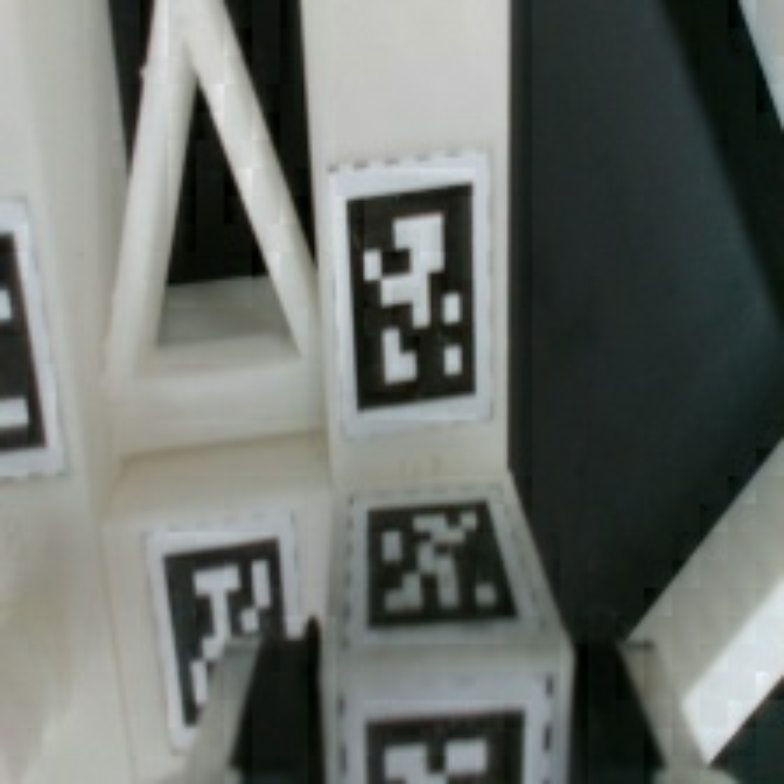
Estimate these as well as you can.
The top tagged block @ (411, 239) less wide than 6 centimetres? yes
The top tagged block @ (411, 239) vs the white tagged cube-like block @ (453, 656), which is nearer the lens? the white tagged cube-like block
